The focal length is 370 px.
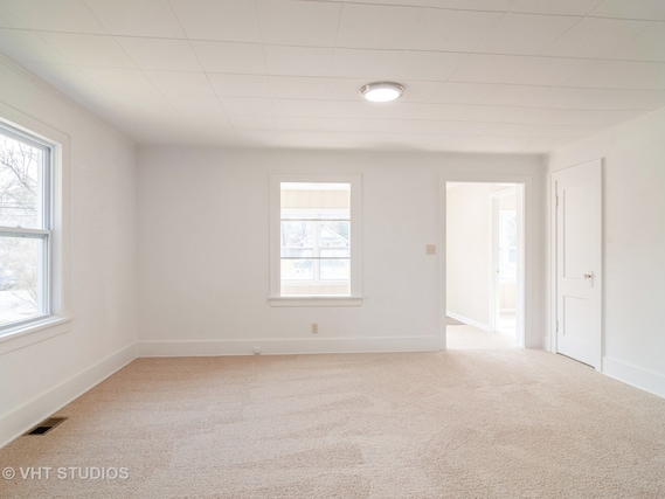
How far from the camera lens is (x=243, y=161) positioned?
169 inches

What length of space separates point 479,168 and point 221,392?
3.78 meters

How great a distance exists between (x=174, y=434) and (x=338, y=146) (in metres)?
3.15

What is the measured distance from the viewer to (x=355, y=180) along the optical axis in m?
4.41

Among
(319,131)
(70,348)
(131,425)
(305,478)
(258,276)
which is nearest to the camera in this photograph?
(305,478)

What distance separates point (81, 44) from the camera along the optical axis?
2128 millimetres

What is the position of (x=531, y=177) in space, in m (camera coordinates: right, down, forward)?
(2.46, -0.90, 4.55)

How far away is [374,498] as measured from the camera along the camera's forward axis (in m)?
1.82

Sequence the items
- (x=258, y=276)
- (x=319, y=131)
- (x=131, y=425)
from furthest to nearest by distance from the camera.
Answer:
1. (x=258, y=276)
2. (x=319, y=131)
3. (x=131, y=425)

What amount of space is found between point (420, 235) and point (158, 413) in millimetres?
3232

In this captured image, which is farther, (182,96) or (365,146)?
(365,146)

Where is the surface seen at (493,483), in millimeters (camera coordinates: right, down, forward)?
(847, 1226, 1934)

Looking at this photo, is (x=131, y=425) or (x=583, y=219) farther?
(x=583, y=219)

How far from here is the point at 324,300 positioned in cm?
437

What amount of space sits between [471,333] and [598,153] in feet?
9.39

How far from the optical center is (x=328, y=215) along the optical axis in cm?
468

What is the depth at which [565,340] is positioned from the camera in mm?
4216

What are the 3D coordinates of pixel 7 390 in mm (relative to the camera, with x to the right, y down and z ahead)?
(-2056, 895, 2370)

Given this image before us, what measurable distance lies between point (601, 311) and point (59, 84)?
506 cm

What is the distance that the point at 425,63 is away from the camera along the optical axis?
7.56 ft

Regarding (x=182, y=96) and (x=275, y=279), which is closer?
(x=182, y=96)

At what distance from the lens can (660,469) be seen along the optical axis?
6.74 feet

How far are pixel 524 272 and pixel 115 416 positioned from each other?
4.44 metres
